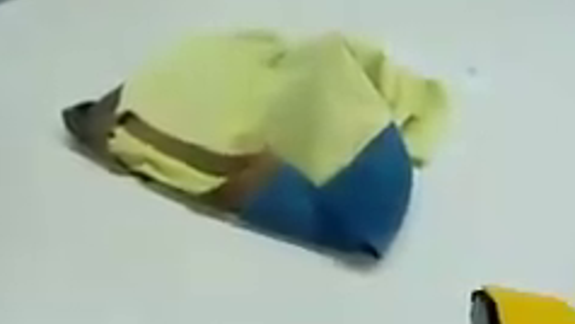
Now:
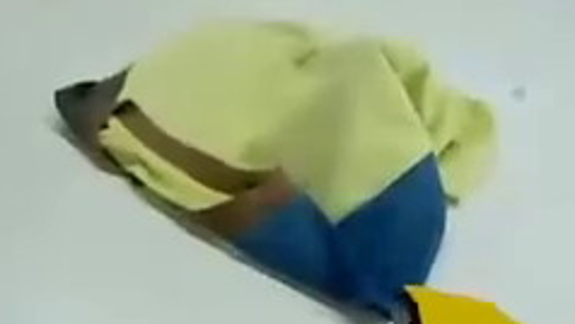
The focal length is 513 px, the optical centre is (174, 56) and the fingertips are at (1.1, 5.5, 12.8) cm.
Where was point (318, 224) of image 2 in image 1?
[305, 189]
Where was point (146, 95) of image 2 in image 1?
[141, 105]
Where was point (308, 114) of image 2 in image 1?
[284, 104]
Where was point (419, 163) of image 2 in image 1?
[383, 131]
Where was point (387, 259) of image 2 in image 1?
[367, 212]
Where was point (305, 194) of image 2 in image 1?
[292, 167]
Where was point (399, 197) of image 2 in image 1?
[371, 160]
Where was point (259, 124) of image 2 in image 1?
[244, 117]
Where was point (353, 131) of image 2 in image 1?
[325, 113]
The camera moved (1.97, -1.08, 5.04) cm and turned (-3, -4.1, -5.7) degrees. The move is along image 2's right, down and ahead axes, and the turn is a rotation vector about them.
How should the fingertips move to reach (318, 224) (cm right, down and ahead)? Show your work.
Same point in image 1: (305, 189)
Lens distortion: noticeable, but triangulation still works here
With the camera's turn undone = (305, 189) rotated by (3, 4.1, 5.7) degrees = (330, 177)
Parallax in y = 177 - 224 = -47 px
Pixels from centre = 177 - 56 = 121 px
Depth = (focal length * move down - pixels from centre * move ahead) / parallax = (513 * (-1.08) - 121 * 5.04) / (-47) = (-554.04 - 609.84) / (-47) = -1163.88 / (-47) = 24.8 cm
Right of the camera ~ 7.4 cm
Down from the camera ~ 8.6 cm
Offset = (right, down, depth) - fingertips = (7.4, 8.6, 24.8) - (1.1, 5.5, 12.8) = (6.3, 3.1, 12.0) cm
Would closing now pinch that exact spot? no
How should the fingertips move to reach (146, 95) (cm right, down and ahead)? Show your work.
Same point in image 1: (141, 105)
Lens distortion: small
With the camera's turn undone = (141, 105) rotated by (3, 4.1, 5.7) degrees = (174, 76)
Parallax in x = 174 - 146 = 28 px
Pixels from centre = 174 - 174 = 0 px
Depth = (focal length * move right - pixels from centre * move ahead) / parallax = (513 * 1.97 - 0 * 5.04) / 28 = (1010.61 - 0) / 28 = 1010.61 / 28 = 36.1 cm
Right of the camera = (x - centre x) * depth / focal length = (146 - 174) * 36.1 / 513 = -2.0 cm
Down from the camera = (y - centre y) * depth / focal length = (95 - 56) * 36.1 / 513 = 2.7 cm
Offset = (right, down, depth) - fingertips = (-2.0, 2.7, 36.1) - (1.1, 5.5, 12.8) = (-3.1, -2.8, 23.3) cm
Would closing now pinch that exact spot? no
